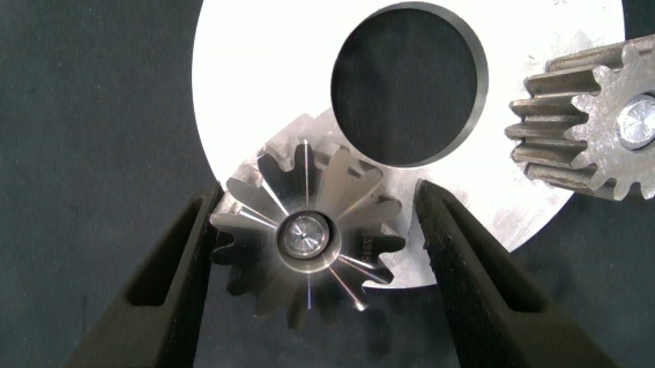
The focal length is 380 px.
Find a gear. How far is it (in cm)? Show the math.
Location: (585, 130)
Edges: (581, 52), (581, 192)
Span in pixels = 192 - 52 = 140 px
Actual span ≈ 4.0 cm
Distance from the camera = focal length * actual span / span in pixels = 380 * 4.0 / 140 = 10.9 cm
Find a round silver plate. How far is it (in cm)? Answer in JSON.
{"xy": [269, 40], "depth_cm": 11.3}
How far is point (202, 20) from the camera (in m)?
0.112
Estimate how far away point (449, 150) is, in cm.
12.7
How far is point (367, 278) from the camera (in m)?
0.102
